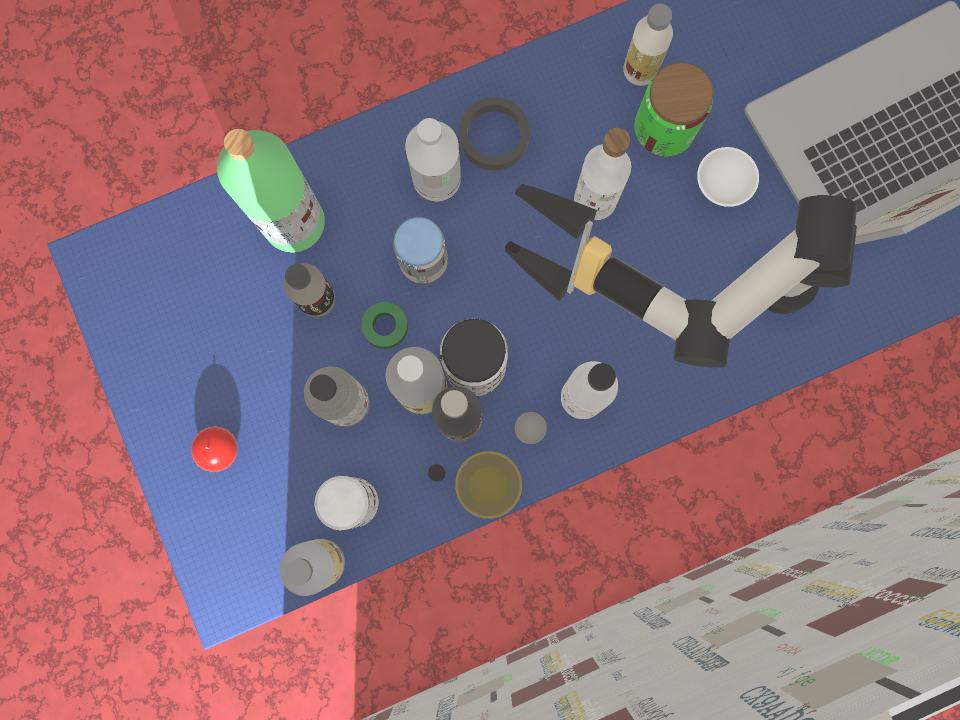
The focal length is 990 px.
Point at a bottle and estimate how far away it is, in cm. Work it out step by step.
Location: (589, 390)
Edges: (572, 373), (606, 406)
Size in pixels = √((606 − 572)² + (406 − 373)²) = 47 px
Real size ≈ 5.6 cm
Distance from the camera = focal length × real size ÷ size in pixels = 990 × 5.6 ÷ 47 = 118.0 cm
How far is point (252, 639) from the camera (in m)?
2.039
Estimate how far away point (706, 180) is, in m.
1.378
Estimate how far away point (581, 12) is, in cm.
222.5
